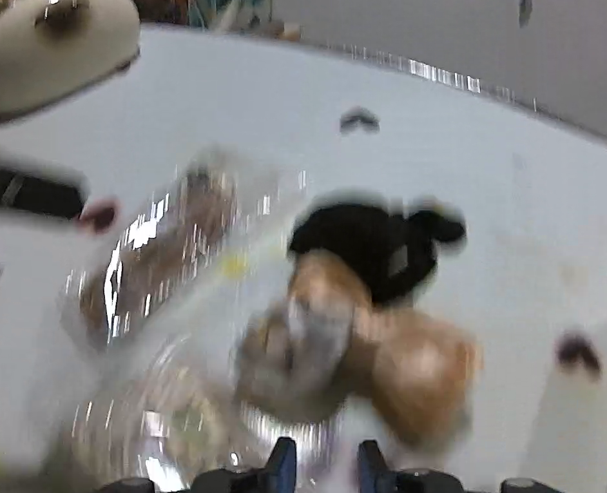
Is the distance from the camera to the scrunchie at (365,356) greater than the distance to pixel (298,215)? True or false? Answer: false
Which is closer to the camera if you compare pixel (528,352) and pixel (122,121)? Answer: pixel (528,352)
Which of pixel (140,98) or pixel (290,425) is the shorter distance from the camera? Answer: pixel (290,425)
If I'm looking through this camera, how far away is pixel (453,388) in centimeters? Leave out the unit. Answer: 18.2
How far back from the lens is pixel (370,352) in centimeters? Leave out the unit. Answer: 19.0
